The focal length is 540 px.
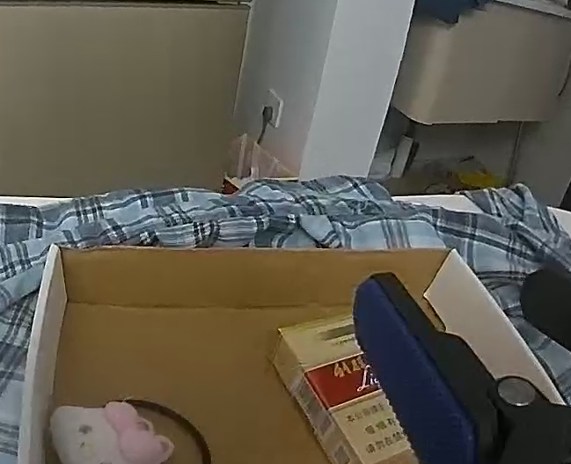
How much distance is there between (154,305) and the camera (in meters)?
0.29

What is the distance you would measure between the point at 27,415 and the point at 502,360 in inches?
9.49

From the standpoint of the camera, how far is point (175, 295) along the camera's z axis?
29.3 centimetres

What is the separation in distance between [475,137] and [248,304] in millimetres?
2254

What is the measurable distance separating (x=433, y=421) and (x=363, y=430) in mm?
158

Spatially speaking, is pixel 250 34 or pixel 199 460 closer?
pixel 199 460

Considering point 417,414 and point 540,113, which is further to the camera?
point 540,113

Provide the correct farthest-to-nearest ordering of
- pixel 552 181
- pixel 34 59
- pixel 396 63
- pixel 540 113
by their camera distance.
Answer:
pixel 552 181 > pixel 540 113 > pixel 396 63 > pixel 34 59

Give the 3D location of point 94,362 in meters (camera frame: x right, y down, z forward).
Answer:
(-0.091, 0.067, 0.252)

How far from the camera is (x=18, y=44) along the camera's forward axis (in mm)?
872

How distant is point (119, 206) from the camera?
339mm

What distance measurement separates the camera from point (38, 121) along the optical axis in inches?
38.63

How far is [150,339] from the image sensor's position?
0.28 metres

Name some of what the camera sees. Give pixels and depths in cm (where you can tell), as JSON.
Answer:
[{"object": "black hair tie", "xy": [195, 456]}, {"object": "shallow cardboard box", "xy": [247, 282], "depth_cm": 30.2}, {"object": "pink bow", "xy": [112, 439], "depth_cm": 19.4}]

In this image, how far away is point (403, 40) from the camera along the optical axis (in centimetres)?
134.0

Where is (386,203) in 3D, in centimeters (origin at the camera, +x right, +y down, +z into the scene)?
(7.7, -1.9, 40.8)

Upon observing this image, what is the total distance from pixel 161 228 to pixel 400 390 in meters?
0.24

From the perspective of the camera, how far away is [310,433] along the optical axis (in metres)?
0.25
